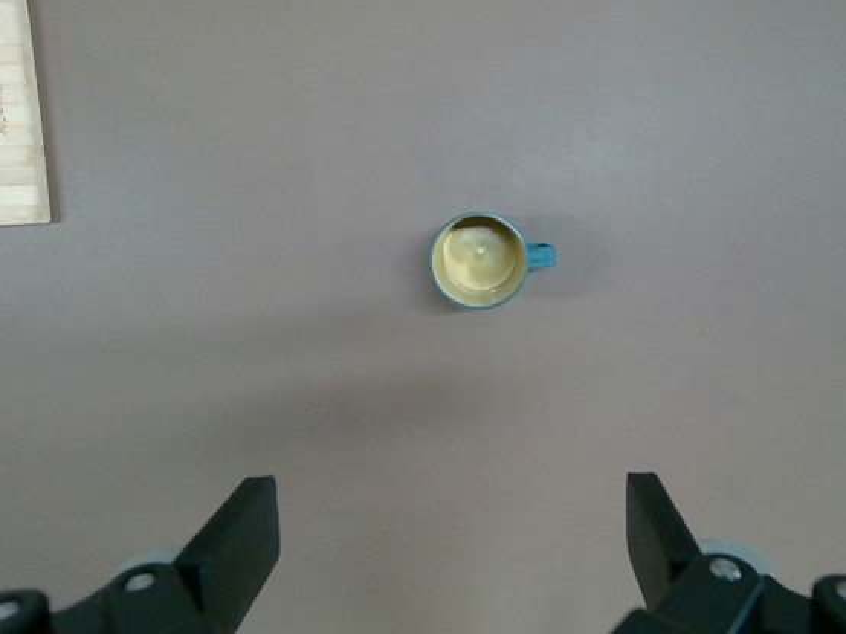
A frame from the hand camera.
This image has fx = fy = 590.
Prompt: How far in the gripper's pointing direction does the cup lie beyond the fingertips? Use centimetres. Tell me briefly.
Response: 42.3 centimeters in the pointing direction.

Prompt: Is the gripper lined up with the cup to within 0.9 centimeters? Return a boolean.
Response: False

